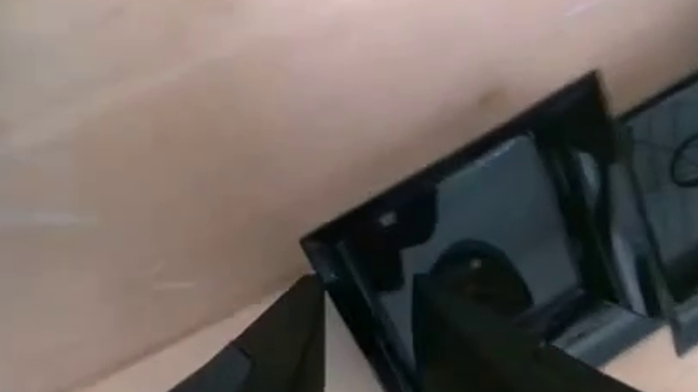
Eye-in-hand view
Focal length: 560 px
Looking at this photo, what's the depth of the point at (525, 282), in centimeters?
11.2
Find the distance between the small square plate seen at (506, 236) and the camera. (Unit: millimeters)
108
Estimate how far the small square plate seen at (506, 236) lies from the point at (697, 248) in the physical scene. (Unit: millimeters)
51
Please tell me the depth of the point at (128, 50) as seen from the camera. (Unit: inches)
3.7
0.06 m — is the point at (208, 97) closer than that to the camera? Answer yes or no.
No.
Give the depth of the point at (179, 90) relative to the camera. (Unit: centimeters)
9.8
